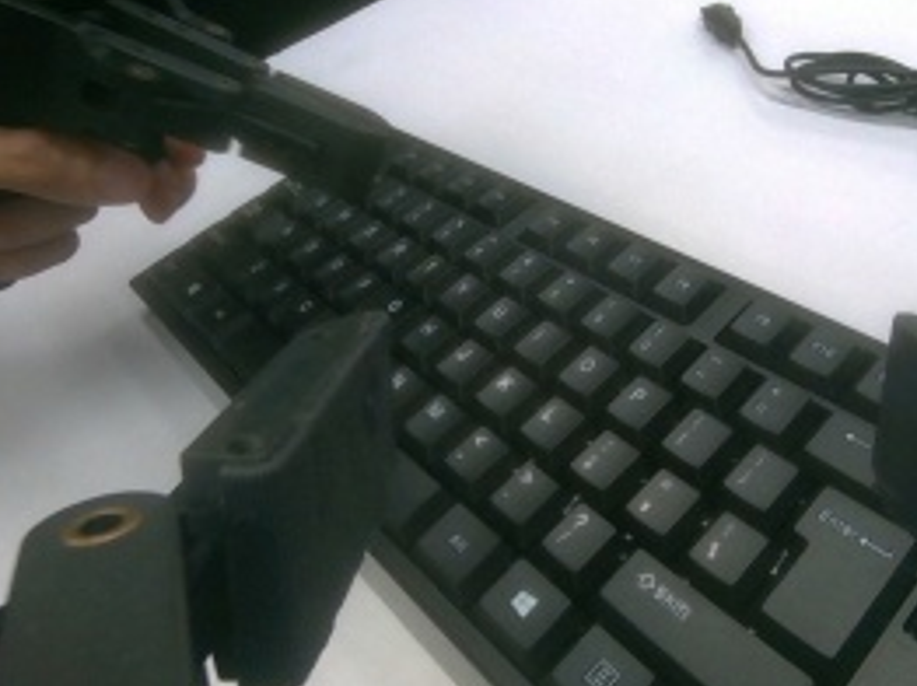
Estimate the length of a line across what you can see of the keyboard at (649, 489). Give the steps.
Physical size ≈ 12.6 cm
Edges: (471, 652), (836, 320)
Size in the image = √((836 − 471)² + (652 − 320)²) = 493 px
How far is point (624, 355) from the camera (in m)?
0.22
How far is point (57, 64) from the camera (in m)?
0.19
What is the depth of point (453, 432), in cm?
20.8
